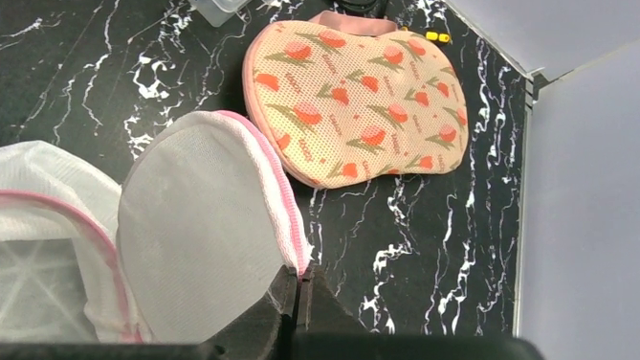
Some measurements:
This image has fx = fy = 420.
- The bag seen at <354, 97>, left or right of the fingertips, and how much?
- 0.044 m to the right to line up with the bag seen at <354, 97>.
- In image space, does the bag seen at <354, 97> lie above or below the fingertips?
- In the photo, the bag seen at <354, 97> is above the fingertips.
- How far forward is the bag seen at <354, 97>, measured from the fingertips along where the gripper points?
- About 0.291 m.
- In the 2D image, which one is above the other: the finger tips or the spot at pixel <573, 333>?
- The finger tips appear above the spot at pixel <573, 333> in the 2D image.
